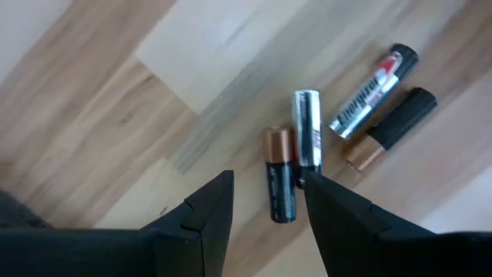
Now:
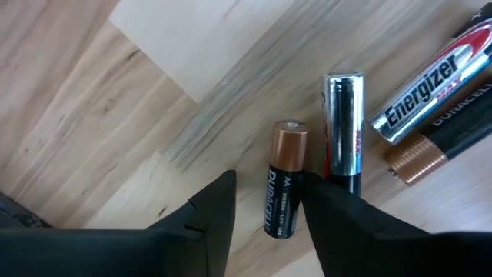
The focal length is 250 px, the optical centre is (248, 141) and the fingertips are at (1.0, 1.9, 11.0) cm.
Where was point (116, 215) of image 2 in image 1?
[123, 216]
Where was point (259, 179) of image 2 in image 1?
[247, 175]
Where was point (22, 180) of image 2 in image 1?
[40, 186]
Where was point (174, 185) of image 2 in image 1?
[176, 185]
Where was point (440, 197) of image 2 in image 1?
[385, 182]
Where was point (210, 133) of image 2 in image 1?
[207, 139]
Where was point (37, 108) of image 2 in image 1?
[64, 122]
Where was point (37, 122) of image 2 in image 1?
[61, 135]
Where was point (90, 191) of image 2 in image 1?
[100, 194]
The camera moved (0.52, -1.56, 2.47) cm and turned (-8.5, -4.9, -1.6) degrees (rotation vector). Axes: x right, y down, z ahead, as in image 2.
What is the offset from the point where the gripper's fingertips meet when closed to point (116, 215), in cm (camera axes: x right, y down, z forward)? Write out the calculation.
In image 1: (123, 216)
Lens distortion: small
With the camera's turn undone = (123, 216) rotated by (8.5, 4.9, 1.6) degrees = (151, 172)
Shift in y = 172 - 215 = -43 px
Pixels from centre = 172 - 141 = 31 px
Depth = (focal length · move down - pixels from centre · move ahead) / shift = (250 · (-1.56) - 31 · 2.47) / (-43) = (-390 - 76.57) / (-43) = -466.57 / (-43) = 10.9 cm
Right of the camera = (x - centre x) · depth / focal length = (116 - 248) · 10.9 / 250 = -5.8 cm
Down from the camera = (y - centre y) · depth / focal length = (215 - 141) · 10.9 / 250 = 3.2 cm
Offset = (right, down, depth) - fingertips = (-5.8, 3.2, 10.9) - (1.0, 1.9, 11.0) = (-6.8, 1.3, -0.1) cm
Would closing now pinch that exact spot? no
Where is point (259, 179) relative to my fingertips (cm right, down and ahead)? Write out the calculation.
In image 1: (247, 175)
Lens distortion: small
With the camera's turn undone = (247, 175) rotated by (8.5, 4.9, 1.6) degrees = (268, 138)
Shift in y = 138 - 179 = -41 px
Pixels from centre = 138 - 141 = -3 px
Depth = (focal length · move down - pixels from centre · move ahead) / shift = (250 · (-1.56) - (-3) · 2.47) / (-41) = (-390 - (-7.41)) / (-41) = -382.59 / (-41) = 9.3 cm
Right of the camera = (x - centre x) · depth / focal length = (259 - 248) · 9.3 / 250 = 0.4 cm
Down from the camera = (y - centre y) · depth / focal length = (179 - 141) · 9.3 / 250 = 1.4 cm
Offset = (right, down, depth) - fingertips = (0.4, 1.4, 9.3) - (1.0, 1.9, 11.0) = (-0.6, -0.5, -1.7) cm
Would closing now pinch that exact spot? maybe
